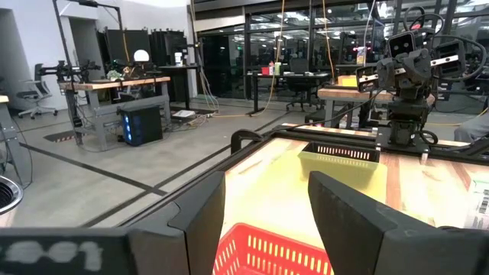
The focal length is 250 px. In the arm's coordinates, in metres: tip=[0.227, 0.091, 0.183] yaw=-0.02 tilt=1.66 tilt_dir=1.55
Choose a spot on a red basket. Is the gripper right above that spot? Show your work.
Red basket: pixel (257, 252)
Where the gripper would land: below the picture
Offset right in the picture ≈ 0.001 m
Offset up in the picture ≈ 0.142 m
Picture right, in the arm's axes = (cos(yaw), sin(yaw)) = (cos(-0.02), sin(-0.02)) = (1.000, -0.020)
Picture up, in the arm's axes = (-sin(yaw), cos(yaw)) = (0.020, 1.000)
Move = offset right × picture right + offset up × picture up = 0.001 × (1.000, -0.020) + 0.142 × (0.020, 1.000) = (0.004, 0.142) m
New position = tip + move = (0.227, 0.091) + (0.004, 0.142) = (0.231, 0.233) m
Distance to move = √(0.004² + 0.142²) = 0.142 m
Lined up (within 0.02 m)? 0.142 ≥ 0.02, so no
